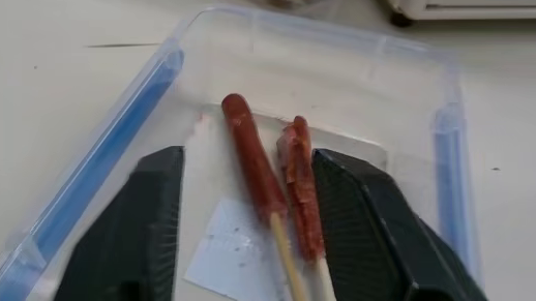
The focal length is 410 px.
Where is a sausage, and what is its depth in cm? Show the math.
Position in the image: (269, 202)
Opposite edges: (239, 162), (265, 152)
Size in pixels = √((265 − 239)² + (162 − 152)²) = 28 px
Real size ≈ 1.5 cm
Distance = focal length × real size ÷ size in pixels = 410 × 1.5 ÷ 28 = 22.0 cm
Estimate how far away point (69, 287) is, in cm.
6.2
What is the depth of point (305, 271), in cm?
18.9
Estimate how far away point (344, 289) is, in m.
0.079
